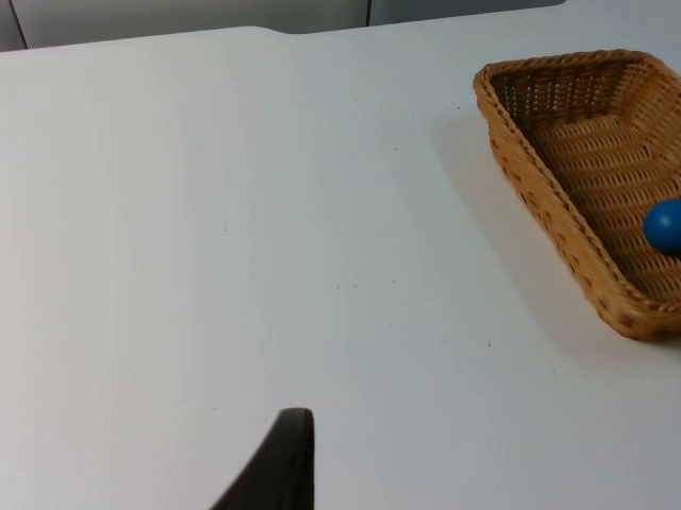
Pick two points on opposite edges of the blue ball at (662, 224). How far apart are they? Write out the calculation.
Real span ≈ 4.2 cm
Opposite edges: (662, 201), (662, 252)
Span in pixels = 252 - 201 = 51 px
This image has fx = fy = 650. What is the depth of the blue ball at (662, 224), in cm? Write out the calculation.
Distance from the camera = focal length × real span / span in pixels = 650 × 4.2 / 51 = 53.5 cm
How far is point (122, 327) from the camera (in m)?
0.476
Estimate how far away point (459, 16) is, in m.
0.796
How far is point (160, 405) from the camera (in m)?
0.437
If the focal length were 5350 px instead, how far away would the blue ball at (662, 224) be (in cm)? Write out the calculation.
Distance from the camera = focal length × real span / span in pixels = 5350 × 4.2 / 51 = 440.6 cm
